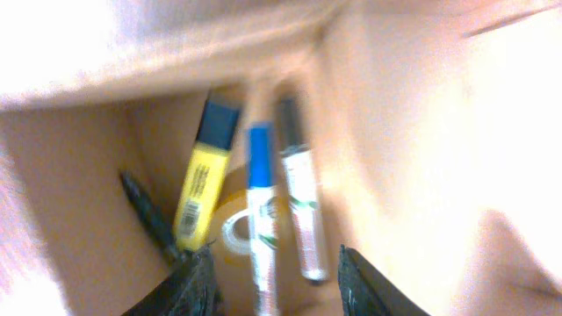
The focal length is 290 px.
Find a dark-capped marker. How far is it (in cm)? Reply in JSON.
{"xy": [303, 211], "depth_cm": 20.9}
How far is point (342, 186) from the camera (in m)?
0.213
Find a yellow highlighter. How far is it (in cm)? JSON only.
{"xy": [204, 179], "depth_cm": 19.8}
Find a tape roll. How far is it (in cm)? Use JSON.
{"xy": [235, 230], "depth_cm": 21.3}
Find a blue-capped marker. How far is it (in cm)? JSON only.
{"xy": [261, 220], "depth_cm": 19.3}
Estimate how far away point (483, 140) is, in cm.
18.8
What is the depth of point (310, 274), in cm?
21.9
